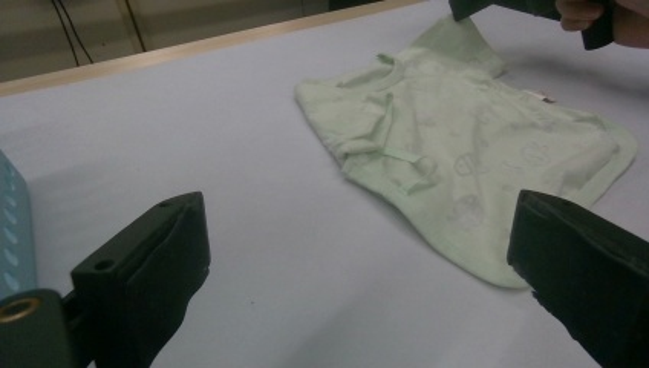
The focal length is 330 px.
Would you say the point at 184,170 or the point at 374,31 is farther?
the point at 374,31

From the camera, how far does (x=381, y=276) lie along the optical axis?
172 mm

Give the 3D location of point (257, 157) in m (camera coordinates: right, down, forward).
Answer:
(-0.049, -0.020, 0.242)

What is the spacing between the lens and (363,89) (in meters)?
0.31

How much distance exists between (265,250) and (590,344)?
0.473ft

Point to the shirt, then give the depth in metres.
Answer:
(473, 154), 0.240 metres

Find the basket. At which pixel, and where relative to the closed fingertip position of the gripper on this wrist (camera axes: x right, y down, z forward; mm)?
(13, 223), offset (-165, 12, 51)

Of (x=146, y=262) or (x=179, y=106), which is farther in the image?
(x=179, y=106)

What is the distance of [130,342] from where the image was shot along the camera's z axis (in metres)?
0.06

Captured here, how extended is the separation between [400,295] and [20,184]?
0.760 ft

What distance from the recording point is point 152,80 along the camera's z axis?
1.074 feet

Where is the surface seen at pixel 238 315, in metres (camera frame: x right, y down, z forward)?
(-0.041, 0.061, 0.156)

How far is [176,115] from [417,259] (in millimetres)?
226

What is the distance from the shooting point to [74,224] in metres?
0.19

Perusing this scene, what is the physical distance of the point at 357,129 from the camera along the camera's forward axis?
24.1cm

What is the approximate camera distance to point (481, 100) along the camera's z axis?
0.983 feet

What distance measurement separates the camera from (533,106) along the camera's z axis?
0.29 m

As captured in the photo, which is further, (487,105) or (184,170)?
(487,105)

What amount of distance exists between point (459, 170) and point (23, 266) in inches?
9.83
